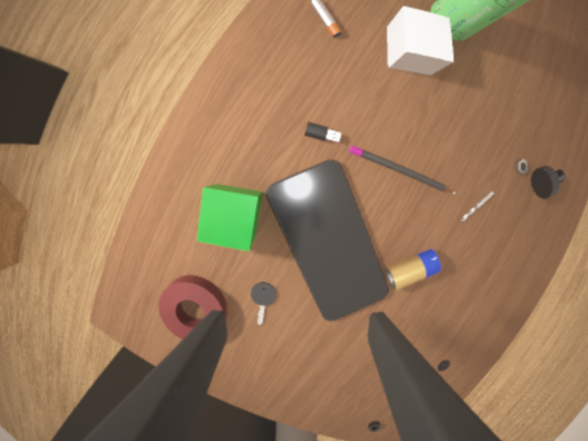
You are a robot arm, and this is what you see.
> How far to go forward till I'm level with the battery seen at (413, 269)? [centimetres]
11.9 cm more.
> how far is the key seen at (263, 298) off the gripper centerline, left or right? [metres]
Best guess: 0.037 m to the left.
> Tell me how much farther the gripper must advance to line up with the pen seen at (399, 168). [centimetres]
Roughly 13.4 cm.
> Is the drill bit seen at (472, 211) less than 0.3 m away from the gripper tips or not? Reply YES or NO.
YES
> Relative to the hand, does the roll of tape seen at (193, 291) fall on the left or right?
Looks like left.
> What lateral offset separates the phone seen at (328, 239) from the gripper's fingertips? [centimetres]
My estimate is 2.6 cm to the right.
